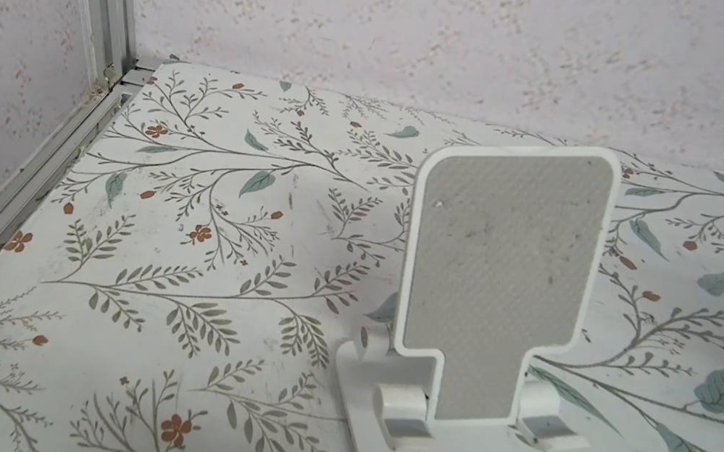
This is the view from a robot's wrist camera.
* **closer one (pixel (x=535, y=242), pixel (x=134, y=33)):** pixel (x=535, y=242)
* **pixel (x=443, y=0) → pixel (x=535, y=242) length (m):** 0.273
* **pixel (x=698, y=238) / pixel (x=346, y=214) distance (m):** 0.211
